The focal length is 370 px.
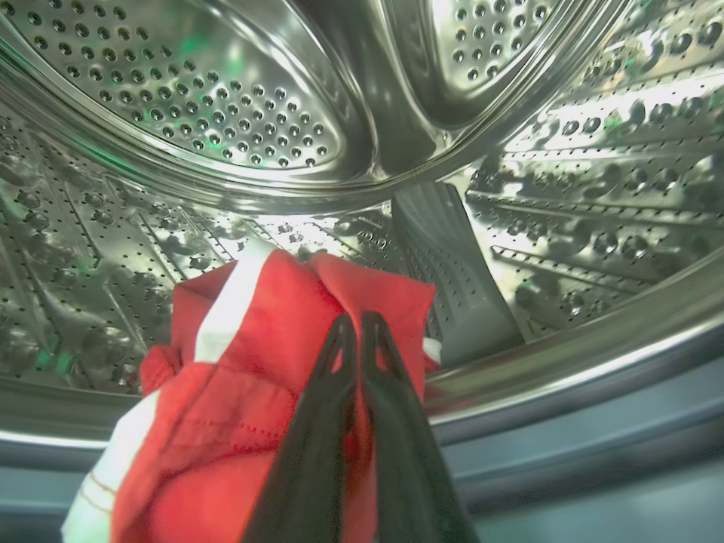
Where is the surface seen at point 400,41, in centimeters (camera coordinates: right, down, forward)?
(3.1, -18.0, 29.4)

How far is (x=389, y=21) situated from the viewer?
0.29 meters

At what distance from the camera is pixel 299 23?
0.29 m

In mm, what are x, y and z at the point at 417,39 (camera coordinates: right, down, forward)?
(43, -180, 290)

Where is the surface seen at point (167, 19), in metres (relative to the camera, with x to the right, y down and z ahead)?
(-0.150, -0.194, 0.282)

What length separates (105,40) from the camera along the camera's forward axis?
0.29 metres

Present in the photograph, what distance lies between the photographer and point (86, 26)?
28.3 cm

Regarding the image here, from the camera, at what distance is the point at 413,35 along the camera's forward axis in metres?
0.29

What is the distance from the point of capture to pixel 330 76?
0.31 meters

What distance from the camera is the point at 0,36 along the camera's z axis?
10.83 inches

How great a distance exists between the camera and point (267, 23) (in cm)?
29.1

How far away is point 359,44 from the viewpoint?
0.986 ft
